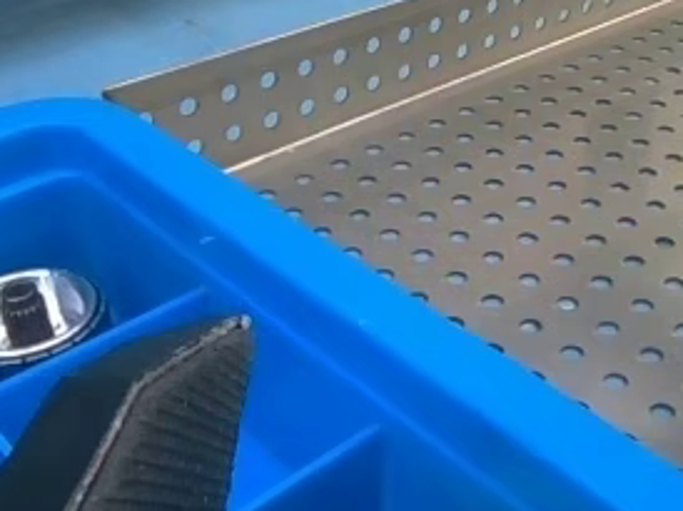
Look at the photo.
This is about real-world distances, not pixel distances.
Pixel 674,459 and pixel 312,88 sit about 18.6 cm from each other.
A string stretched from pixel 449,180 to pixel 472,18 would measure 8.6 cm.
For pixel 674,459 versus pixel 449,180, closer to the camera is pixel 674,459.
